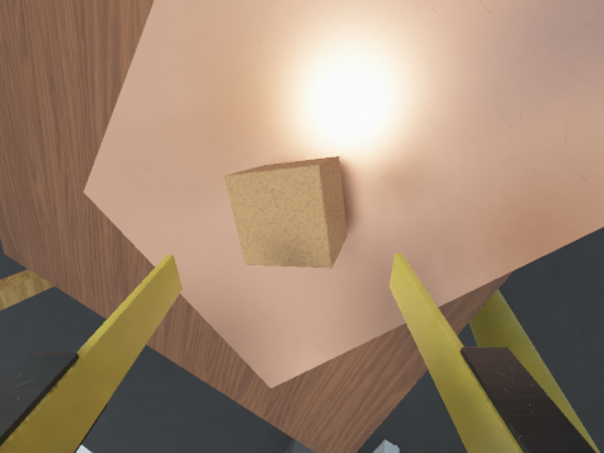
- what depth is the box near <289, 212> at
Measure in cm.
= 19.5
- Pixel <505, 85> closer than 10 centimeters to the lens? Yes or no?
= no
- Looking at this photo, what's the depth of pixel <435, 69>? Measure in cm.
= 18.5
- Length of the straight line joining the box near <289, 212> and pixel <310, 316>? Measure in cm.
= 17.3
